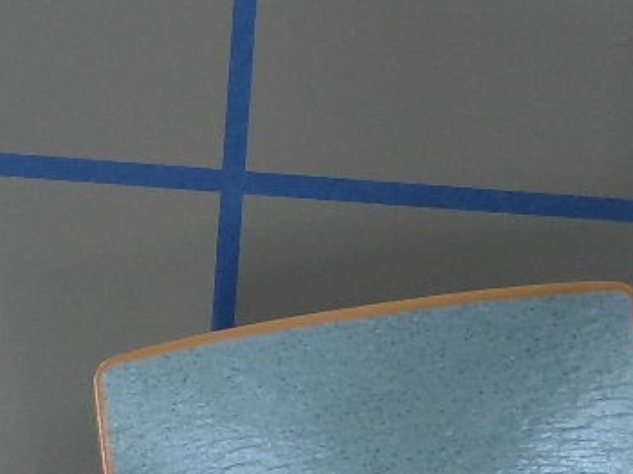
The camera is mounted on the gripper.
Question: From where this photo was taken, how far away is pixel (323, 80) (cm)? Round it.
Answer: Its depth is about 38 cm.

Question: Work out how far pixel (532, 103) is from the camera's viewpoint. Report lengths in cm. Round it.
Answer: About 38 cm.

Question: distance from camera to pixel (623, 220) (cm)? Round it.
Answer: Its depth is about 38 cm.

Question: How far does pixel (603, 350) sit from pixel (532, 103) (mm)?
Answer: 123 mm

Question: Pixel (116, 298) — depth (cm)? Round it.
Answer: The camera is 37 cm from pixel (116, 298).

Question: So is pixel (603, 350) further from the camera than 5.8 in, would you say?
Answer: yep

